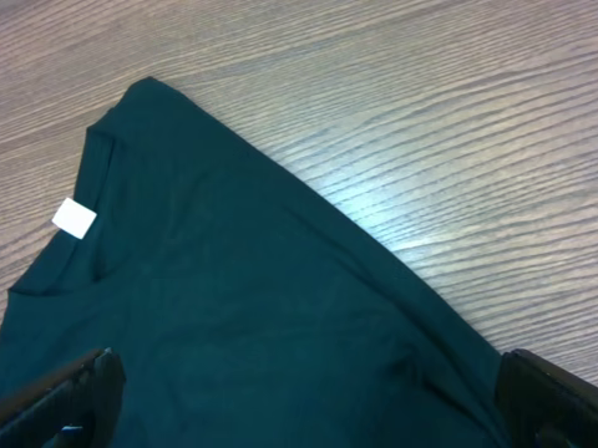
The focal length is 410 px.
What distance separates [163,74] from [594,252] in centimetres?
41.5

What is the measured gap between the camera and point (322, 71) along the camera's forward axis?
37.5 cm

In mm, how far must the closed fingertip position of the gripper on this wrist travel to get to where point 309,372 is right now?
247

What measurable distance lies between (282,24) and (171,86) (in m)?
0.125

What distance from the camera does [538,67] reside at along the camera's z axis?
13.45 inches

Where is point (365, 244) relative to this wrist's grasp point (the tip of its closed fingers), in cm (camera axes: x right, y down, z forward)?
(5.4, -1.7, 24.3)

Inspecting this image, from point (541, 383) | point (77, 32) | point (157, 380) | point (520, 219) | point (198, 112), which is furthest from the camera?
point (77, 32)

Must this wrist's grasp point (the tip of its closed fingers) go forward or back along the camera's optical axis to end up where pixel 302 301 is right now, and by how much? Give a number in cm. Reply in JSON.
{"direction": "forward", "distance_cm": 24.4}

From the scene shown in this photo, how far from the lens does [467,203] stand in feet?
1.086

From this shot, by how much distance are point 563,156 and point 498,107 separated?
0.066 m

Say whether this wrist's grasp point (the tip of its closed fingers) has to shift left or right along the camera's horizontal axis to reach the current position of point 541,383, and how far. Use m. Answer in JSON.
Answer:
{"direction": "right", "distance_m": 0.045}

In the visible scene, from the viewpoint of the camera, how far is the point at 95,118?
1.337 ft

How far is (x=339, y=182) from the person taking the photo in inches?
13.89

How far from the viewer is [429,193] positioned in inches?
13.29

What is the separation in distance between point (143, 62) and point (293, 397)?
1.148 ft

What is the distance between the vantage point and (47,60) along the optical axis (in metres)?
0.431

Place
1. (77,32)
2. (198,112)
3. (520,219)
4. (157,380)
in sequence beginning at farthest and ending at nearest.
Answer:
(77,32) → (198,112) → (157,380) → (520,219)

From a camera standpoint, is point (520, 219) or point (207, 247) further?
point (207, 247)

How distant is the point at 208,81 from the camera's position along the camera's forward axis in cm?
39.3

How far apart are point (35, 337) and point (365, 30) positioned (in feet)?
1.364

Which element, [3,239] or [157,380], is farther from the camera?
[3,239]

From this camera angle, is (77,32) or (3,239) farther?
(77,32)

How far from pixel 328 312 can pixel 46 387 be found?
27.3cm

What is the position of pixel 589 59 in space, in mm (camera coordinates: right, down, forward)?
(249, -141, 336)

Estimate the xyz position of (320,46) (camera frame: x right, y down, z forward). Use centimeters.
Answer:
(2.1, -16.8, 38.0)

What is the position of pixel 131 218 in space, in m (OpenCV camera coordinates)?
(-0.156, -0.005, 0.379)

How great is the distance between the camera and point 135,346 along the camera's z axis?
355mm
